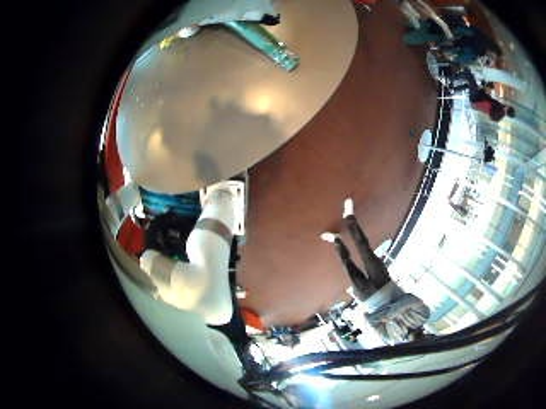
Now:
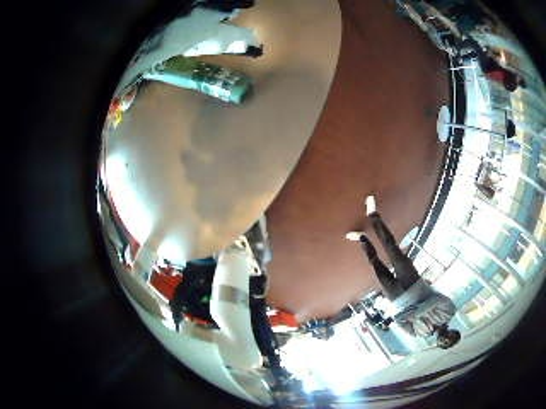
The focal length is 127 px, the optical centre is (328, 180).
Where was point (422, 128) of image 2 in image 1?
[404, 146]
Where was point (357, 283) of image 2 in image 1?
[327, 290]
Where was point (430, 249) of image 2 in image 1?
[402, 263]
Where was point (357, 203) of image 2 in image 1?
[336, 204]
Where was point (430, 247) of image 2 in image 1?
[402, 261]
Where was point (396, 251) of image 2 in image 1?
[370, 253]
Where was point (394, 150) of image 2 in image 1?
[376, 161]
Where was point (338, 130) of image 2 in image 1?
[330, 132]
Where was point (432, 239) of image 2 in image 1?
[405, 253]
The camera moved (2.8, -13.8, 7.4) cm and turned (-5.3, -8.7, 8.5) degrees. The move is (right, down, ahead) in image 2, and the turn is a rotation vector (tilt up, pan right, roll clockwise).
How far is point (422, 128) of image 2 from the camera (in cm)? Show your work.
Match in image 1: (404, 146)
Lens distortion: too large to triangulate
Depth by eye: about 132.7 cm
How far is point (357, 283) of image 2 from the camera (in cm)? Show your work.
Match in image 1: (327, 290)
Lens distortion: too large to triangulate
Depth by eye: about 215.2 cm
